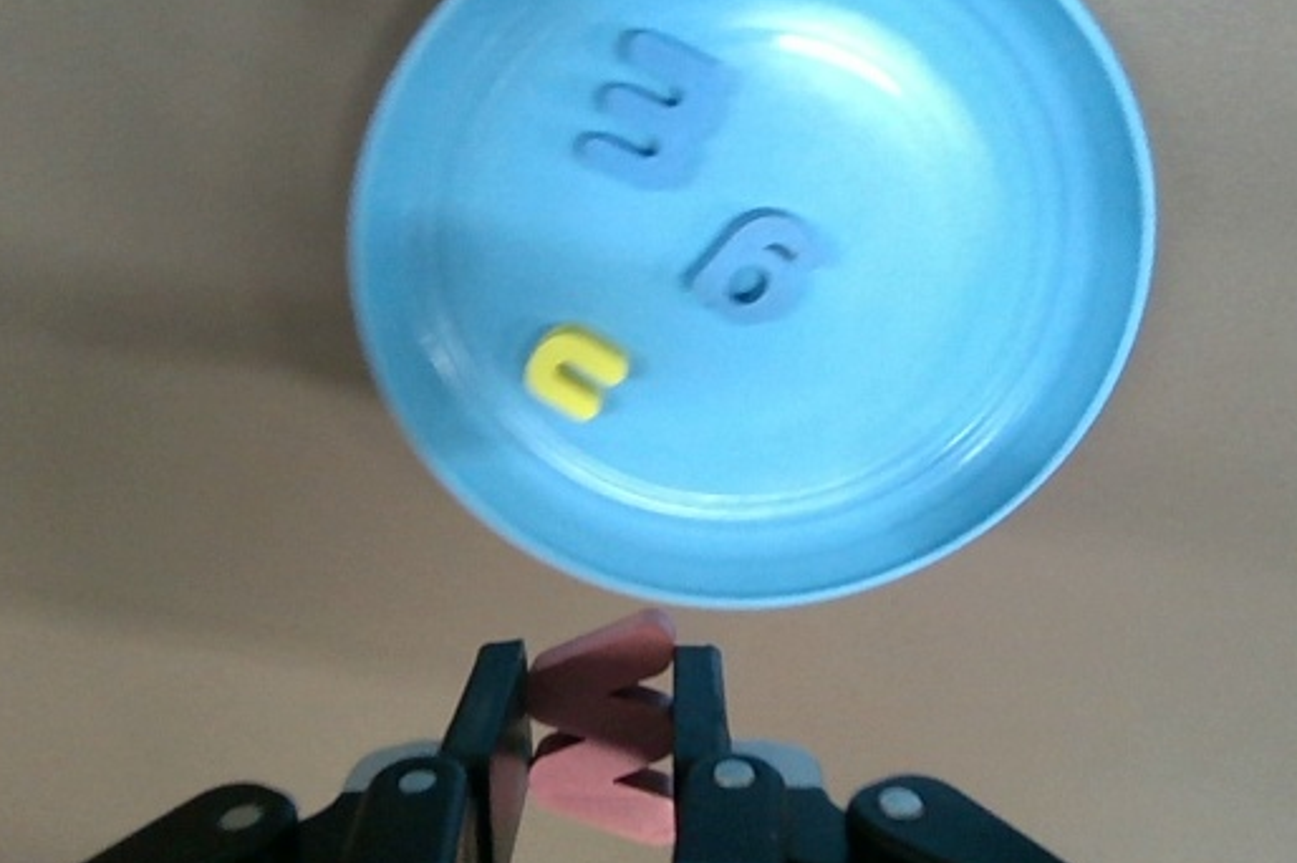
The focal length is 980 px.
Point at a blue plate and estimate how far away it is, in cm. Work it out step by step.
Location: (750, 220)
Endpoints: (352, 233), (1151, 233)
Span in the image = 1151 - 352 = 799 px
Real span ≈ 19.4 cm
Distance from the camera = focal length × real span / span in the image = 980 × 19.4 / 799 = 23.8 cm
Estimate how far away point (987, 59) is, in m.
0.23
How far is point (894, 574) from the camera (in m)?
0.28
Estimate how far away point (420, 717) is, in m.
0.34
